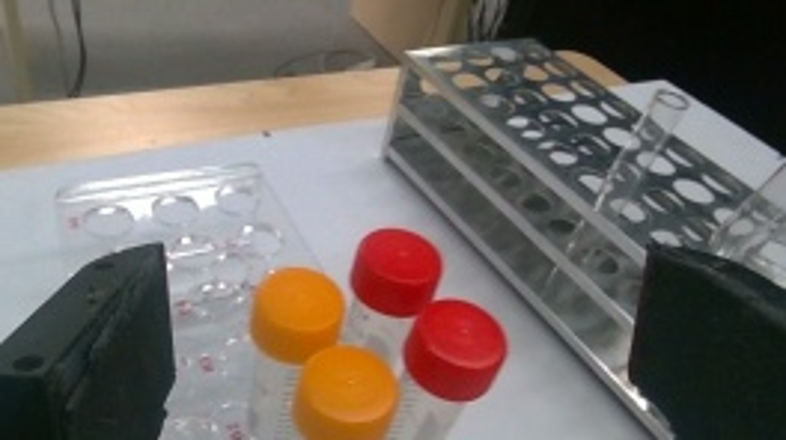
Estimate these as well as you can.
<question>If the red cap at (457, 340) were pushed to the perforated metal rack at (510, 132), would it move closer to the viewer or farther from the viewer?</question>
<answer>farther</answer>
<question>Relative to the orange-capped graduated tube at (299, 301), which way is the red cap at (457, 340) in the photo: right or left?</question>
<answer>right</answer>
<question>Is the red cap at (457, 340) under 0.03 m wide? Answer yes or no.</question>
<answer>yes</answer>
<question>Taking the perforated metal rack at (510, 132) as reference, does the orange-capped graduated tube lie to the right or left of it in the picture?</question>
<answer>left</answer>
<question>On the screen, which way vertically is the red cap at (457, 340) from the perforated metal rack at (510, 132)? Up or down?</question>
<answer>down</answer>
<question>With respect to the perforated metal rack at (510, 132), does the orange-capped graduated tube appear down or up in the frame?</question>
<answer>down</answer>
